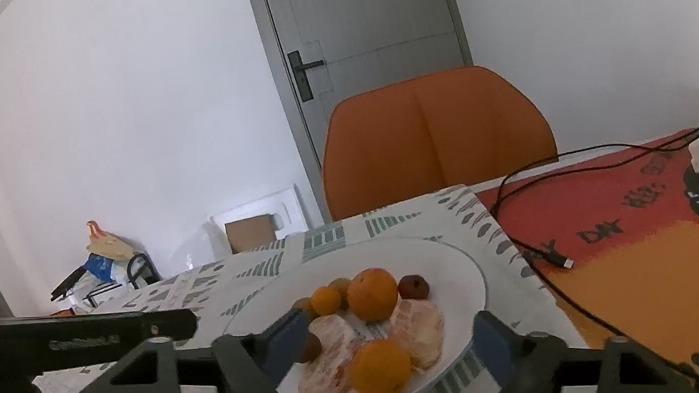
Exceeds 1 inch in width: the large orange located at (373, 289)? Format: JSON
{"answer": true}
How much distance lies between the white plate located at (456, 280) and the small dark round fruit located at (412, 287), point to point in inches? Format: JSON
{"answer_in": 1.4}
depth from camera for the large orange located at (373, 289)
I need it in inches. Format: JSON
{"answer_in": 11.2}
